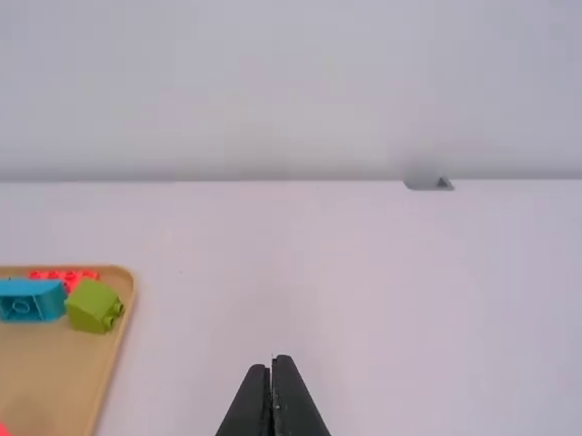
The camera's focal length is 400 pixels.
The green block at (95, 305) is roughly 1.6 in across.
